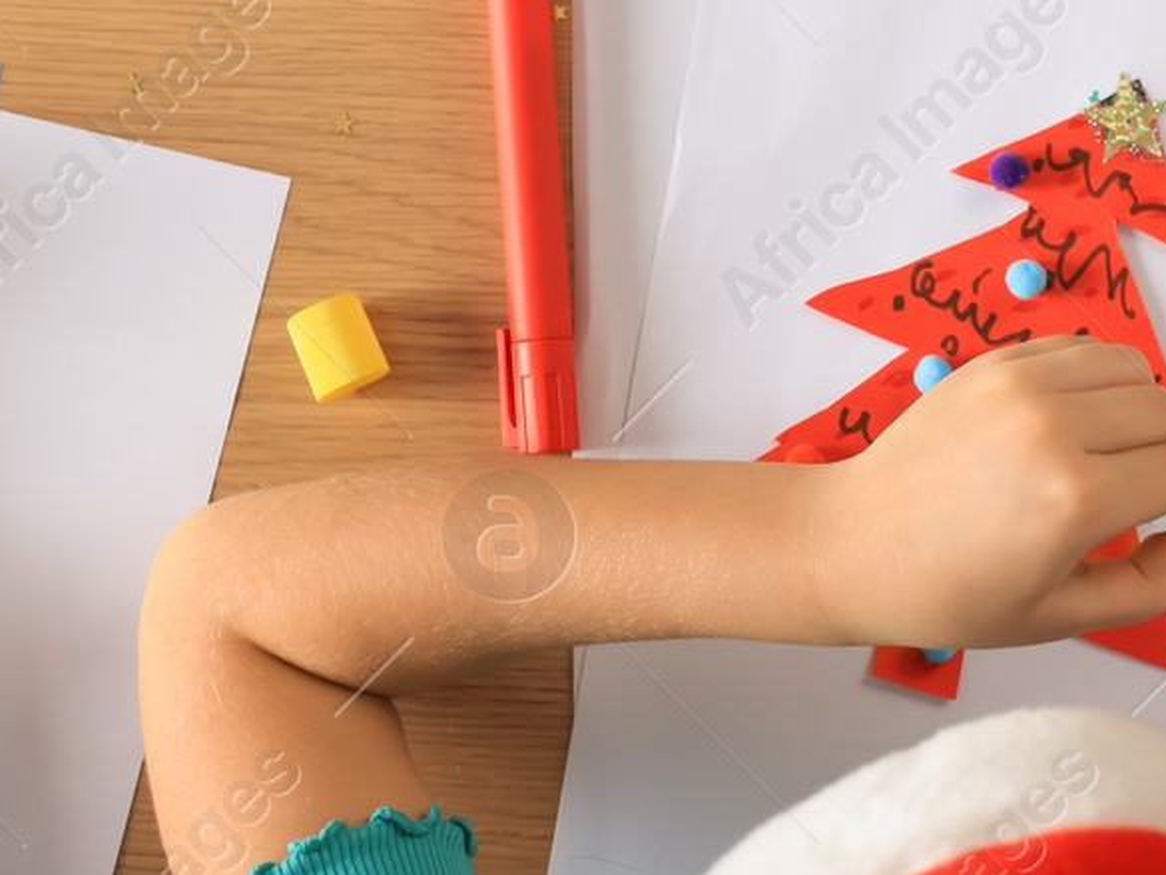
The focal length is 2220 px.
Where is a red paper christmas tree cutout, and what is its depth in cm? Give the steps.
Location: (989, 313)
Edges: (875, 670), (1125, 78)
Size in the image = sqrt((1125 - 875)**2 + (670 - 78)**2) = 643 px
True size ~ 16.9 cm
Depth = focal length * true size / size in the image = 2220 * 16.9 / 643 = 58.3 cm
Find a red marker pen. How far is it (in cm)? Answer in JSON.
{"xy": [527, 198], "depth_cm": 57.5}
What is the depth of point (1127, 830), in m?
0.434
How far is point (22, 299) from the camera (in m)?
0.584
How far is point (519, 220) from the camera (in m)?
0.573
